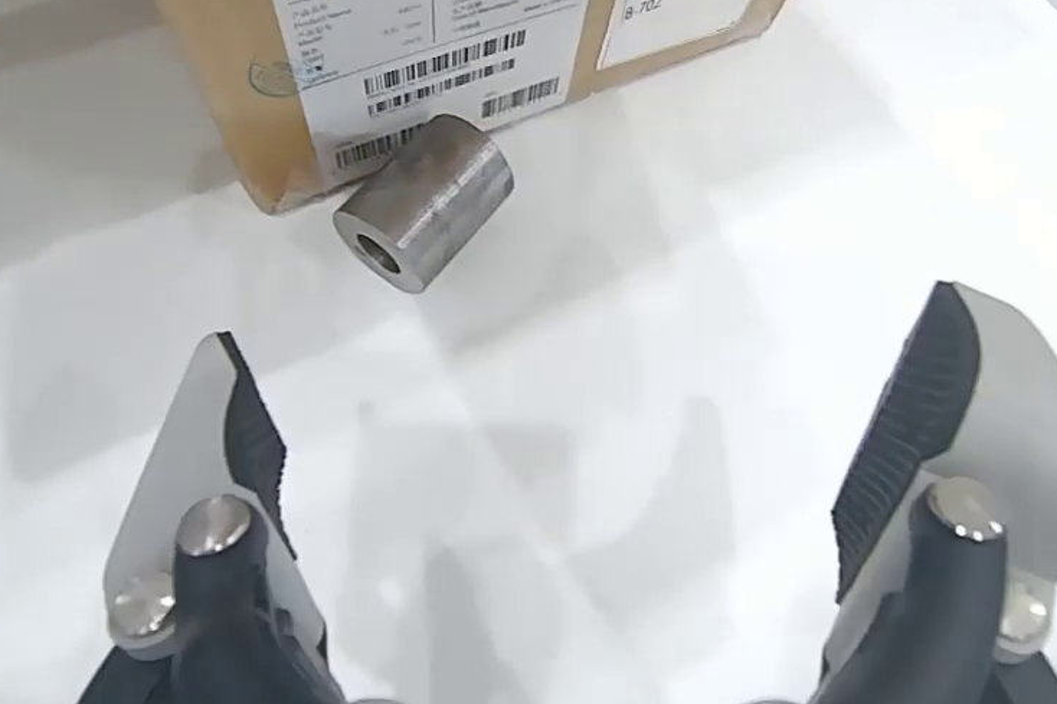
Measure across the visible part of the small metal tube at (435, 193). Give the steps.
Real size ≈ 5.7 cm
Edge pixels: (366, 264), (490, 138)
Size in the image = √((490 - 366)² + (264 - 138)²) = 177 px
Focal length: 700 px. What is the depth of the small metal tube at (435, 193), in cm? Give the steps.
Distance = focal length × real size / size in the image = 700 × 5.7 / 177 = 22.5 cm
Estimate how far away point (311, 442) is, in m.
0.215
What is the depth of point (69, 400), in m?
0.208
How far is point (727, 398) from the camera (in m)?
0.243
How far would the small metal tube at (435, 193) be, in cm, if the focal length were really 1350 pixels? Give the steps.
Distance = focal length × real size / size in the image = 1350 × 5.7 / 177 = 43.5 cm
